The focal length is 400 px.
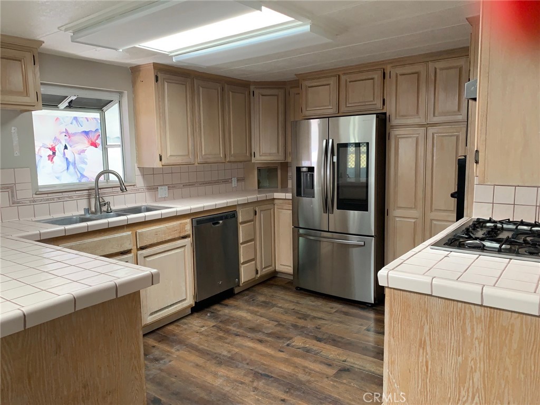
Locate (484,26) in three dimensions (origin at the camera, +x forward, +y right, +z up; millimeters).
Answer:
(1550, 834, 682)

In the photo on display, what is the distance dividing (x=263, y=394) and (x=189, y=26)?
6.79 feet

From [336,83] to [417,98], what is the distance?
0.76 m

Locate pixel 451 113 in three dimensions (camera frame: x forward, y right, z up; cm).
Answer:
(318, 144, 71)

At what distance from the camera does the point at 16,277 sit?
56.8 inches

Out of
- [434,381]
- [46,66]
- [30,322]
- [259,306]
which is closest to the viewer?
[30,322]

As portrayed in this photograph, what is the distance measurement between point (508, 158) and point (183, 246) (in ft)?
7.93

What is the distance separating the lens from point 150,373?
249cm

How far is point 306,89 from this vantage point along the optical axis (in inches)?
154

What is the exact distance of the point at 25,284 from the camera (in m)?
1.36

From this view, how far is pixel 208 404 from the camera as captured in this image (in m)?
2.18

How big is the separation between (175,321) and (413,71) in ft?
9.33

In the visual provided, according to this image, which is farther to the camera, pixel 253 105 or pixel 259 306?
pixel 253 105

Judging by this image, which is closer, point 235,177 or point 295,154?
point 295,154

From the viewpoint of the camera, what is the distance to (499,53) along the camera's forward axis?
153 cm

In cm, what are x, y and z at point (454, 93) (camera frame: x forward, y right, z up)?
(315, 145, 86)

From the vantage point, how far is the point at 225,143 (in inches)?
161

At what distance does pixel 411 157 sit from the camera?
340 centimetres

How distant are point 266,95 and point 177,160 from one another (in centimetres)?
134

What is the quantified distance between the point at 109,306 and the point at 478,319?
1241 millimetres

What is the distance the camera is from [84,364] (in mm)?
1365

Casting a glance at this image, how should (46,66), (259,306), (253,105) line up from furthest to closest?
(253,105), (259,306), (46,66)

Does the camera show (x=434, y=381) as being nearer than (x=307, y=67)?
Yes
